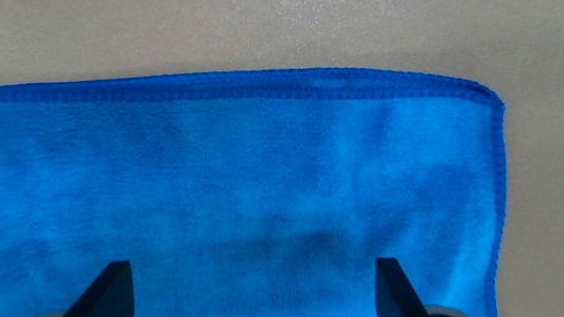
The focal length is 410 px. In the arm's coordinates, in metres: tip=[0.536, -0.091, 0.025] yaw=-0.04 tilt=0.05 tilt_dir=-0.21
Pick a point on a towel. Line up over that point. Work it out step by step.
Towel: pixel (251, 193)
Going straight down, the gripper lands at: (254, 246)
Offset right in the image: about 0.000 m
Offset up in the image: about 0.025 m
Image right, in the arm's axes = (cos(yaw), sin(yaw)) = (cos(-0.04), sin(-0.04)) = (0.999, -0.040)
Image up, in the arm's axes = (-sin(yaw), cos(yaw)) = (0.040, 0.999)
Move = offset right * image right + offset up * image up = 0.000 * (0.999, -0.040) + 0.025 * (0.040, 0.999) = (0.001, 0.025) m
New position = tip + move = (0.536, -0.091) + (0.001, 0.025) = (0.537, -0.066) m
Length of the move = sqrt(0.001^2 + 0.025^2) = 0.025 m
Lined up to begin with (within 0.02 m)? 0.025 >= 0.02, so no
